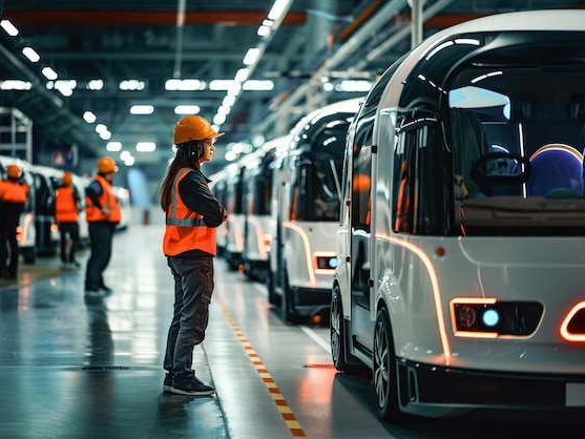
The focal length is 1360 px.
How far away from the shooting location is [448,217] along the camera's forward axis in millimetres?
7876

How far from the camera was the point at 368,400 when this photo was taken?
32.5ft

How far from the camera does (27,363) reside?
12229 millimetres

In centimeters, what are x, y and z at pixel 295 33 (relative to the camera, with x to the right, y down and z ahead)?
(9, -561, 4100)

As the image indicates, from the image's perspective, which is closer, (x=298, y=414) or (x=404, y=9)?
(x=298, y=414)

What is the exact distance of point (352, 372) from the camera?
1139 cm

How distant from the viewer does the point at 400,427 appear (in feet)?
28.5

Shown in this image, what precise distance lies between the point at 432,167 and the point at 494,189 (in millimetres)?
395

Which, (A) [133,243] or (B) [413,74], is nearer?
(B) [413,74]

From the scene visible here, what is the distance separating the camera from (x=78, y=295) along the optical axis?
866 inches

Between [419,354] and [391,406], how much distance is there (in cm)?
82

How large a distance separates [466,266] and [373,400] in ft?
7.95

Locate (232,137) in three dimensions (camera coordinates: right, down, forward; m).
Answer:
(-3.44, -4.74, 78.29)

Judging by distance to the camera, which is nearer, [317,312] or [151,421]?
[151,421]

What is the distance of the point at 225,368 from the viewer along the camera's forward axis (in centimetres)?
1200

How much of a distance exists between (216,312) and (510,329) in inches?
453

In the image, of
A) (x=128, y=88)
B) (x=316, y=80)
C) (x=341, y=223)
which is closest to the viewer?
(x=341, y=223)

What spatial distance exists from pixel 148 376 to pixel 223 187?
36118mm

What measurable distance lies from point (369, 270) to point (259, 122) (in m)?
50.3

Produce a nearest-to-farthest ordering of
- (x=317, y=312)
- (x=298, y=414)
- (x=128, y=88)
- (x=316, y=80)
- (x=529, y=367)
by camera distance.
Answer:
(x=529, y=367)
(x=298, y=414)
(x=317, y=312)
(x=316, y=80)
(x=128, y=88)

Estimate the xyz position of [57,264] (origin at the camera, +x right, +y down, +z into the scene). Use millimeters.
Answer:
(-6082, 1154, 35215)

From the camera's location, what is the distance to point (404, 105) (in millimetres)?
8457

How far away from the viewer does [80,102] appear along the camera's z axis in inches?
2427
